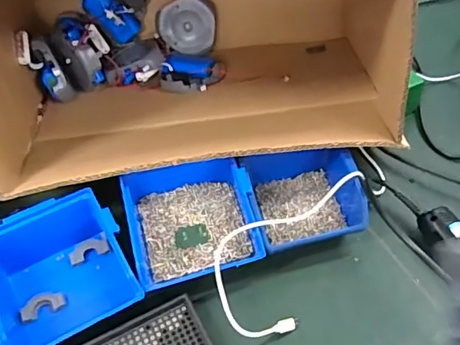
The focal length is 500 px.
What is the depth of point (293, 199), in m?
0.507
